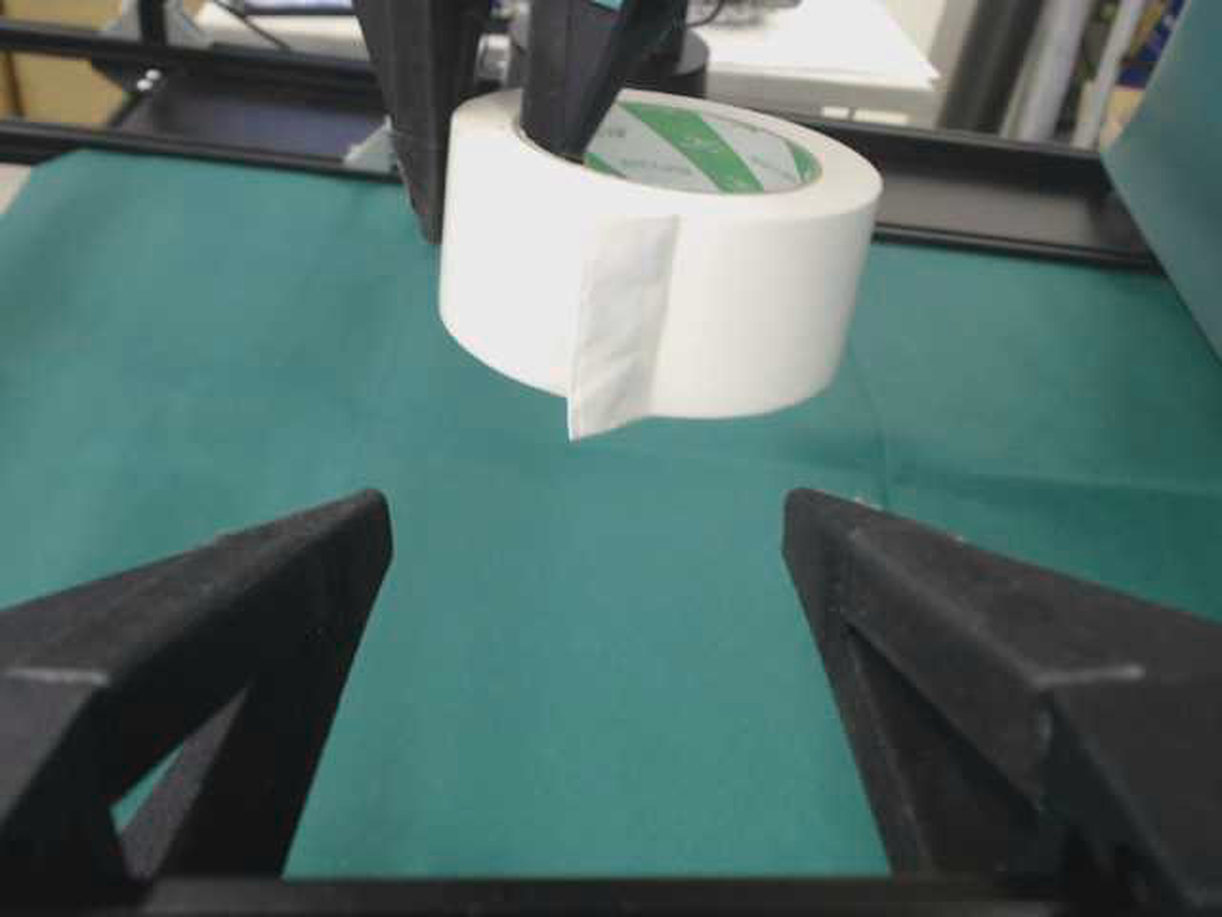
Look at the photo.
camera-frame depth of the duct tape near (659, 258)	10.7 inches
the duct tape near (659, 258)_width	4.1 inches
